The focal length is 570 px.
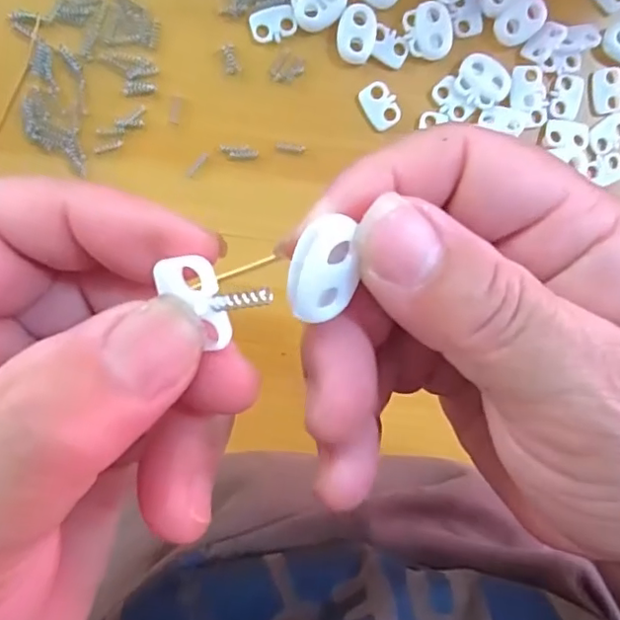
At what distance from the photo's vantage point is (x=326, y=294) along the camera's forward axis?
0.110m

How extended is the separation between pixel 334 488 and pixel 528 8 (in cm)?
21.1

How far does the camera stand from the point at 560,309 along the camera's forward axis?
0.104 metres

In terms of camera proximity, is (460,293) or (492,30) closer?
(460,293)

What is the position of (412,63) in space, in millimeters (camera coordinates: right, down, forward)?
(42, -101, 235)

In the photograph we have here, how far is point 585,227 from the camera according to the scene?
0.364ft

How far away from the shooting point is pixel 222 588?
176 millimetres

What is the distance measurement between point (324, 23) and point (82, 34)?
95 millimetres

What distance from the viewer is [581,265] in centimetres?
11.2

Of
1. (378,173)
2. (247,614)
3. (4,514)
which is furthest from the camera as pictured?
(247,614)

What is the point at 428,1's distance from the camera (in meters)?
0.230

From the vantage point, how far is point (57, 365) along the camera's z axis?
9.2 centimetres

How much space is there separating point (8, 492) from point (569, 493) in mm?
99

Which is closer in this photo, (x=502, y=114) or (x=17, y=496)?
(x=17, y=496)

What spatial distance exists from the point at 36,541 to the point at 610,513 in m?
0.103

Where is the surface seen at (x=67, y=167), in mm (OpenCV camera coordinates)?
(-97, -57, 228)

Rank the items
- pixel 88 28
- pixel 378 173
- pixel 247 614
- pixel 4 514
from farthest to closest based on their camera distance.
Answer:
1. pixel 88 28
2. pixel 247 614
3. pixel 378 173
4. pixel 4 514

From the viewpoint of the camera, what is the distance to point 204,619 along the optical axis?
6.84 inches

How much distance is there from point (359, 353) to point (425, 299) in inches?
0.74

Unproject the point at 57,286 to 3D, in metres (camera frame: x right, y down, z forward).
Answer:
(-0.052, -0.005, 0.117)

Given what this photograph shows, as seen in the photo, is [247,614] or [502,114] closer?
[247,614]

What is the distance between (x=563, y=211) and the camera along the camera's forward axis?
11.1 cm

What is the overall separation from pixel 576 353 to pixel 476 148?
0.141 feet
